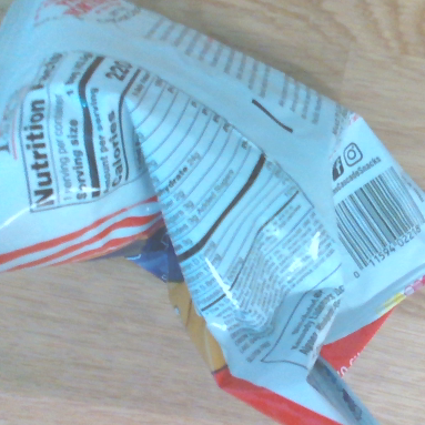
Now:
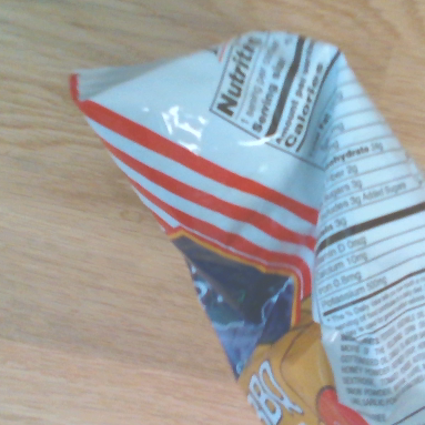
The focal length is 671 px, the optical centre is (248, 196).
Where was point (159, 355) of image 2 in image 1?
[109, 390]
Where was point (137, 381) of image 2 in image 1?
[85, 419]
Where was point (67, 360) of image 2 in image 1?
[6, 399]
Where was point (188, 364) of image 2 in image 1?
[142, 398]
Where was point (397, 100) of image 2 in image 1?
[356, 105]
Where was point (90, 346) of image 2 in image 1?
[32, 383]
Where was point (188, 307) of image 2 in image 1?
[140, 335]
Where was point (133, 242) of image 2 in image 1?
[78, 265]
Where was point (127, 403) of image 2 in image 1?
out of view
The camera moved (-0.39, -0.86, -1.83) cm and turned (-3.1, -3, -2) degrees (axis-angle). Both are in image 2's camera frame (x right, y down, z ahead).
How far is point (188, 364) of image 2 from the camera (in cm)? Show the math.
Match in image 1: (142, 398)
Lens distortion: small
Without the rotation = (142, 398) rotated by (3.1, 3, 2) degrees = (173, 355)
Disparity in x = 173 − 188 = -15 px
Pixels from centre = 173 − 248 = -75 px
Depth = (focal length × move right − pixels from centre × move ahead) ÷ disparity = (671 × (-0.39) − (-75) × (-1.83)) ÷ (-15) = (-261.69 − 137.25) ÷ (-15) = -398.94 ÷ (-15) = 26.6 cm
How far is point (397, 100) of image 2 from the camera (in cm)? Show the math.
Match in image 1: (356, 105)
Lens distortion: small
Without the rotation = (356, 105) rotated by (3.1, 3, 2) degrees = (397, 71)
Disparity in y = 71 − 100 = -29 px
Pixels from centre = 71 − 196 = -125 px
Depth = (focal length × move down − pixels from centre × move ahead) ÷ disparity = (671 × (-0.86) − (-125) × (-1.83)) ÷ (-29) = (-577.06 − 228.75) ÷ (-29) = -805.81 ÷ (-29) = 27.8 cm
